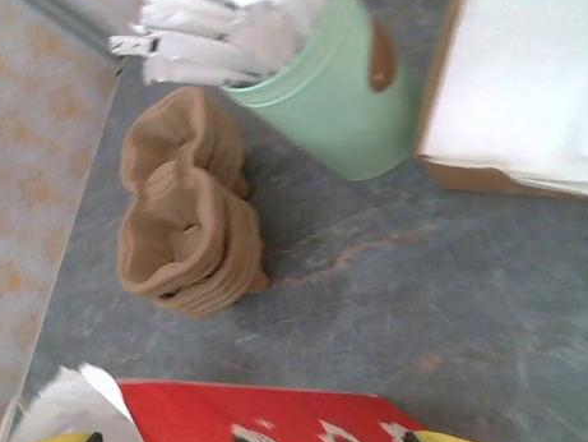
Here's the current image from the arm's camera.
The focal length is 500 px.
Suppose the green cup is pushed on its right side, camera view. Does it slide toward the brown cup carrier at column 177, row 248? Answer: yes
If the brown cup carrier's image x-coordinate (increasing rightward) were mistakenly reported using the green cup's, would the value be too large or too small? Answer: too large
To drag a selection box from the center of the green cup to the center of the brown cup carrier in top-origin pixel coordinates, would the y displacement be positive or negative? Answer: positive
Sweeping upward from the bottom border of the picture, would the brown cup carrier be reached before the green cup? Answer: yes
